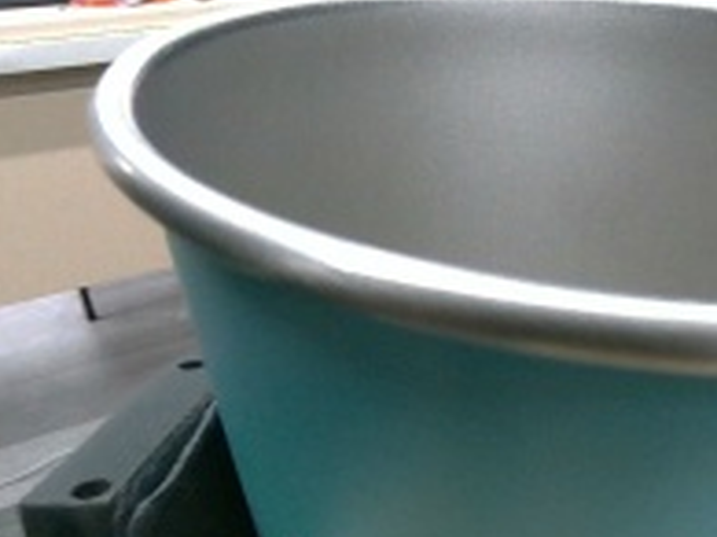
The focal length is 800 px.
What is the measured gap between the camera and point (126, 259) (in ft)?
4.810

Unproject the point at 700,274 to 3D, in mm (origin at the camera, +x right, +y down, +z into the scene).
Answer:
(50, 1, 110)

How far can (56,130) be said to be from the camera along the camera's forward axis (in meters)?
1.348

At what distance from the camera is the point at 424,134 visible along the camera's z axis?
11.0 cm

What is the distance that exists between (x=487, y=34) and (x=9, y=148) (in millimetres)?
1344

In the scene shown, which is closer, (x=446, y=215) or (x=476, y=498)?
(x=476, y=498)

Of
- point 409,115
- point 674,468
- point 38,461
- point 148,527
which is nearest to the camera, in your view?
point 674,468

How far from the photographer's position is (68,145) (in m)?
1.361

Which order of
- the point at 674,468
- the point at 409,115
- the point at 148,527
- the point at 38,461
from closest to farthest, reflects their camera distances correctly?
the point at 674,468, the point at 148,527, the point at 409,115, the point at 38,461

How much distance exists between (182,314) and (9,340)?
0.388 metres

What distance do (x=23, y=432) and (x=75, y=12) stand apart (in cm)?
80.2

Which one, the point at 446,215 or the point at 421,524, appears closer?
the point at 421,524

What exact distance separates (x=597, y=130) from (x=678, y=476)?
8.0cm

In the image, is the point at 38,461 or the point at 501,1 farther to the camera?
the point at 38,461

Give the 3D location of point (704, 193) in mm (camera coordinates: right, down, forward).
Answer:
(49, -11, 109)

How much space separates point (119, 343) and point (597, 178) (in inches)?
77.75

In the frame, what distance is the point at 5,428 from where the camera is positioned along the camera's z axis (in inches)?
66.98

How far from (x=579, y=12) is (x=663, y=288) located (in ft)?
0.136

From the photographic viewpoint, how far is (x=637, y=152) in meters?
0.113

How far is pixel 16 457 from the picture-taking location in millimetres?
1599

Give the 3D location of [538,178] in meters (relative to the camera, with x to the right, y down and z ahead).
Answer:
(0.027, -0.013, 0.116)

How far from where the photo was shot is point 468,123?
0.112 meters

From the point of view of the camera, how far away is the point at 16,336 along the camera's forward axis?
2073 mm
